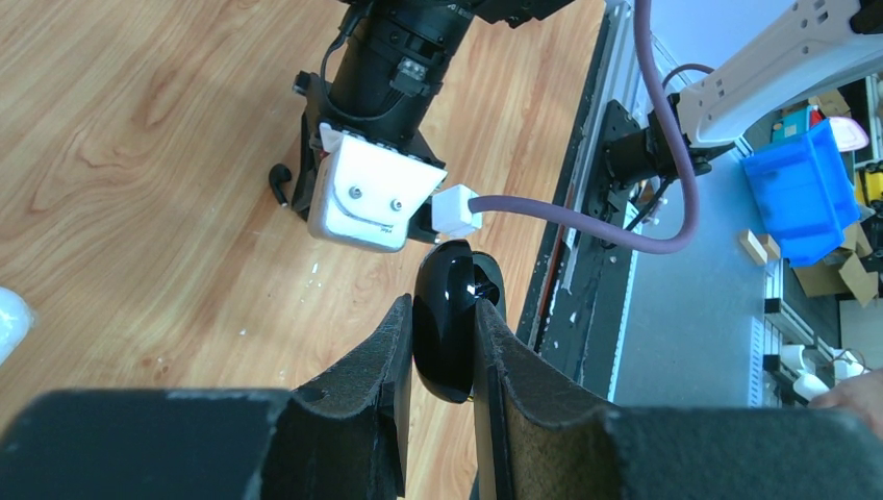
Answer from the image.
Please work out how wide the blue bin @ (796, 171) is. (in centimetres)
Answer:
17.1
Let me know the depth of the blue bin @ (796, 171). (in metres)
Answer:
0.799
